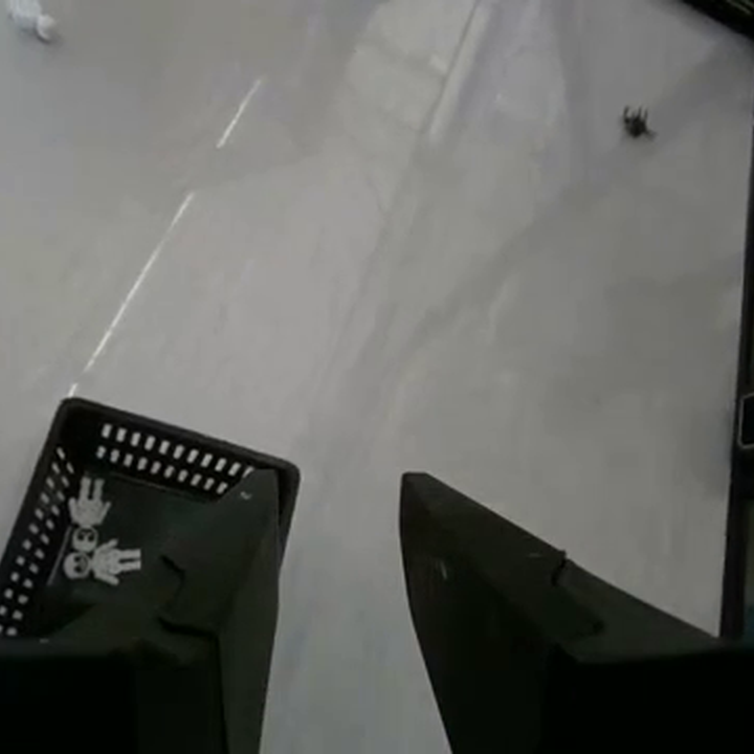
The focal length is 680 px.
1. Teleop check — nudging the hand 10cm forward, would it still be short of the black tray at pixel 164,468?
Yep.
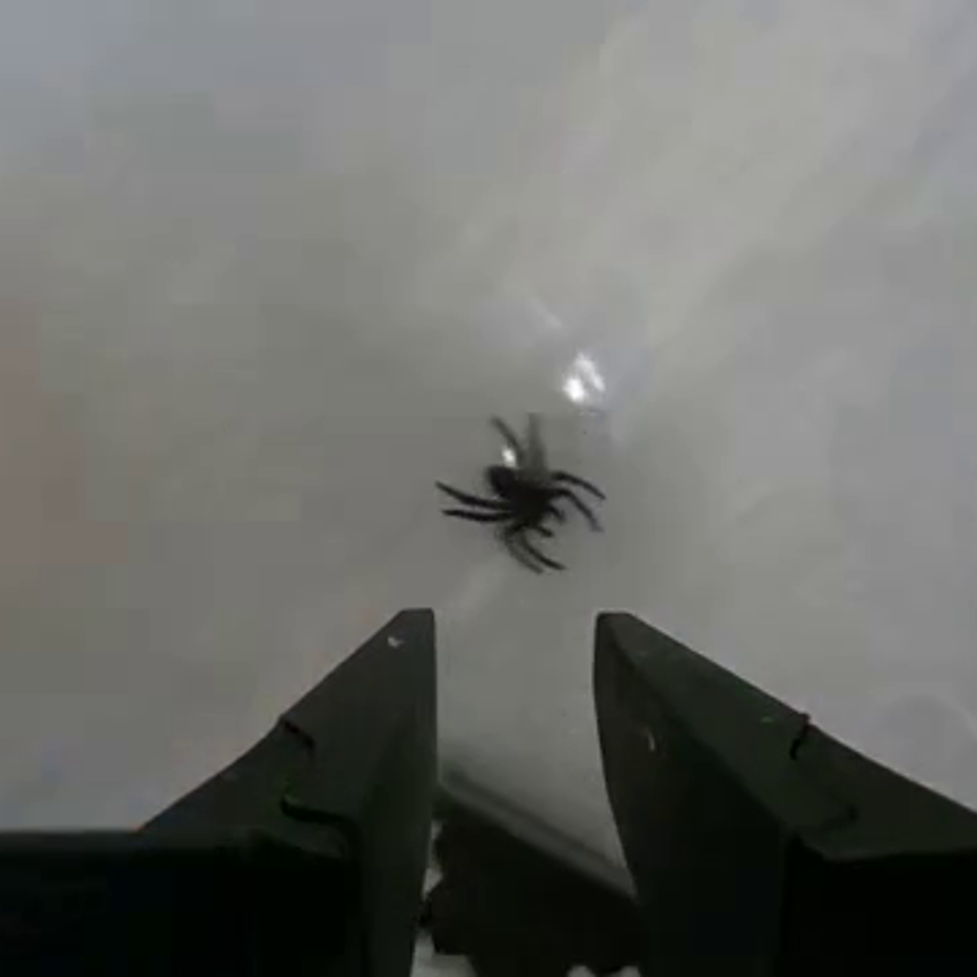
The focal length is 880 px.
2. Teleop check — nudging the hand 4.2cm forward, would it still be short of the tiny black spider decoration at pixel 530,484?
Yep.
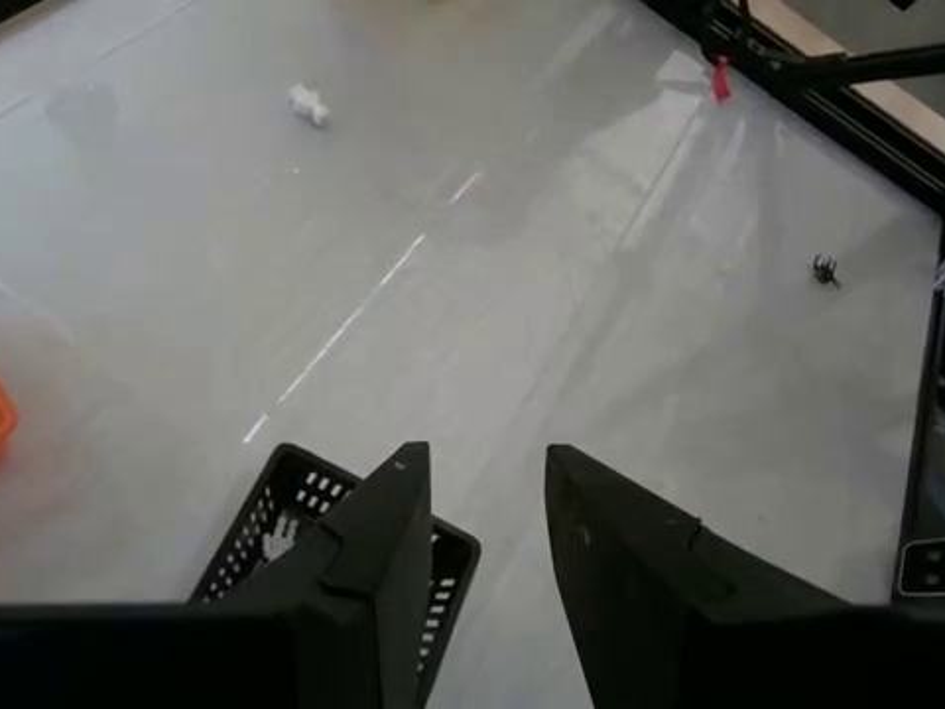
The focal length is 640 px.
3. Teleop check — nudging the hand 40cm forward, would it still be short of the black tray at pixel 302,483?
Nope.
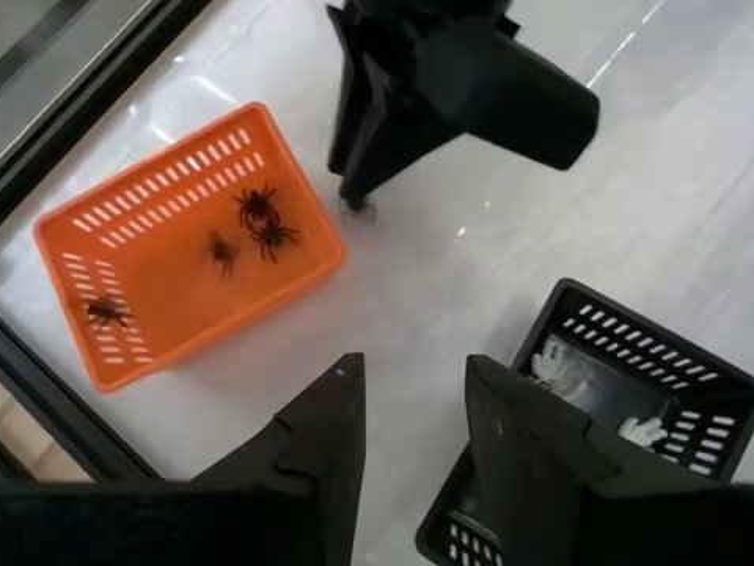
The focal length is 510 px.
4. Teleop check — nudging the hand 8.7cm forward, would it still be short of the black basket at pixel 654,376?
Yep.
